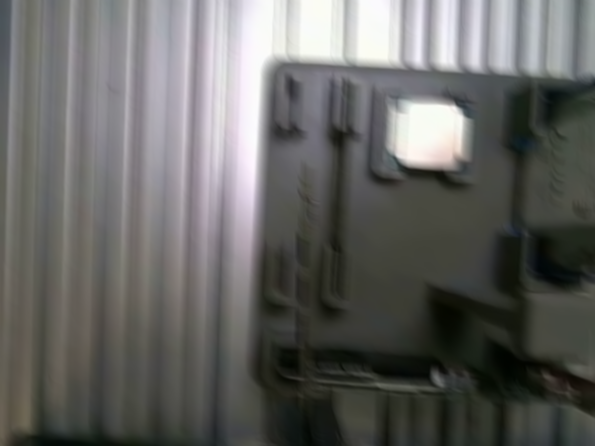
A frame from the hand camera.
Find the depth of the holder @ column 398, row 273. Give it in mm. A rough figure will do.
approx. 373 millimeters
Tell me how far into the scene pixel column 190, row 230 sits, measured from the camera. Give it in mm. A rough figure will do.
approx. 373 millimeters
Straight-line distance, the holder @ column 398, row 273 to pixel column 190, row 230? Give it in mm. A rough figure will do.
approx. 142 millimeters
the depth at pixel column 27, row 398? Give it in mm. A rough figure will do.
approx. 355 millimeters
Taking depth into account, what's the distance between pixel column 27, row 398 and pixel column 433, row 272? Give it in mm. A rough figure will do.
approx. 287 millimeters
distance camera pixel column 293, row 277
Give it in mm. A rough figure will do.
approx. 358 millimeters
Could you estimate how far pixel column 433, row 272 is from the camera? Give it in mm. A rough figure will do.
approx. 375 millimeters
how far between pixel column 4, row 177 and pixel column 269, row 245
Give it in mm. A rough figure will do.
approx. 185 millimeters
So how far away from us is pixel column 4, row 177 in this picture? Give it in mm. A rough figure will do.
approx. 362 millimeters
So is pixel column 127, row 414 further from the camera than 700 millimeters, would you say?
no
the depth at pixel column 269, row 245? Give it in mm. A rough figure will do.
approx. 369 millimeters
